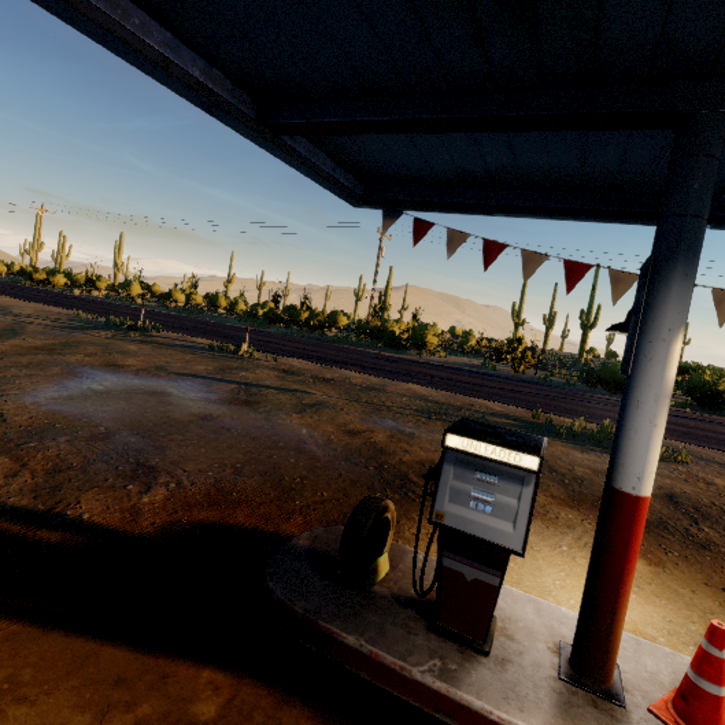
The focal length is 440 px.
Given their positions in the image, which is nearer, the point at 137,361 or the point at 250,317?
the point at 137,361

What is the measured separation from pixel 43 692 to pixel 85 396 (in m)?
6.92

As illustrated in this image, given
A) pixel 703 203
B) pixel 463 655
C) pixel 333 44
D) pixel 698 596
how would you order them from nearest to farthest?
1. pixel 703 203
2. pixel 333 44
3. pixel 463 655
4. pixel 698 596

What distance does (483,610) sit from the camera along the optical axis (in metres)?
3.26

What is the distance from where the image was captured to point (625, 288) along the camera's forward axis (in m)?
4.90

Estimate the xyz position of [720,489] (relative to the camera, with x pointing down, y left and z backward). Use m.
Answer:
(2.38, -6.75, -8.31)

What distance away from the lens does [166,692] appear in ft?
9.28

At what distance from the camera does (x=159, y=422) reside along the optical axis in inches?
303

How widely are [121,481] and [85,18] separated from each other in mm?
4663

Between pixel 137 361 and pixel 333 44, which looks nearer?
pixel 333 44

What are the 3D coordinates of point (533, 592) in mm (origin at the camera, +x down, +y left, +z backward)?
(2269, -1703, -4468)

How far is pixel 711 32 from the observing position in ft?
7.41

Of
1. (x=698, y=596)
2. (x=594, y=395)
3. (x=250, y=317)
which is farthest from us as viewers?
(x=250, y=317)

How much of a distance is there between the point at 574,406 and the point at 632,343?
13.5 m

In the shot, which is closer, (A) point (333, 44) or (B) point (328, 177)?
(A) point (333, 44)

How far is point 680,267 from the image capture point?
276 centimetres

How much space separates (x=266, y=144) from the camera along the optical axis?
438 centimetres

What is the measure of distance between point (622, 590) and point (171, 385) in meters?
9.70

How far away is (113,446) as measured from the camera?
6.45 meters

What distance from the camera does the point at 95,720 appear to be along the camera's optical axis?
260 centimetres

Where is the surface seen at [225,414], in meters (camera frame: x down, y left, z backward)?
(1.00, 2.69, -8.77)

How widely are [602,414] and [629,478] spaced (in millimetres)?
12717

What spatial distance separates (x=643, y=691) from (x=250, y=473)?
186 inches
